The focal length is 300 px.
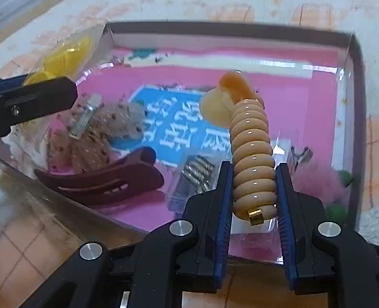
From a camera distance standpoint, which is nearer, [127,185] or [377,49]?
[127,185]

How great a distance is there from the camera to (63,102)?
0.154m

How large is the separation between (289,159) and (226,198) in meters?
0.091

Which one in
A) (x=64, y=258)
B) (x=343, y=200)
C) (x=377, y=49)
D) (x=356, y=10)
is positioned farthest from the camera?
(x=356, y=10)

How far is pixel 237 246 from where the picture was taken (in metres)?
0.155

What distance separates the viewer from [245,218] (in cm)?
11.4

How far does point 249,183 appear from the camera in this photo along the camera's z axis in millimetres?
112

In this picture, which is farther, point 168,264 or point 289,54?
point 289,54

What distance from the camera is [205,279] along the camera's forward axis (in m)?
0.071

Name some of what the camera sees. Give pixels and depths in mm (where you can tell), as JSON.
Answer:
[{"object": "metal clip", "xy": [92, 137], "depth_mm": 229}, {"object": "peach coiled hair tie", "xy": [252, 149]}, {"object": "yellow hoops", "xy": [66, 60]}]

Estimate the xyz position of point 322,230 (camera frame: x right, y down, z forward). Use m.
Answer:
(0.035, 0.022, 0.073)

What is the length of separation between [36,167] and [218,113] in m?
0.168

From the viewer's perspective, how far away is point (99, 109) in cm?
24.1

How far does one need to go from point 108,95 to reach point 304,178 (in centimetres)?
22.1

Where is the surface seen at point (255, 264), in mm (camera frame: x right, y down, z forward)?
(28, 52, 128)

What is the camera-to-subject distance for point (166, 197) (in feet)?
0.675

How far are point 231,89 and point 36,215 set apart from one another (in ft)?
0.612

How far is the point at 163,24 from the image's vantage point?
320mm
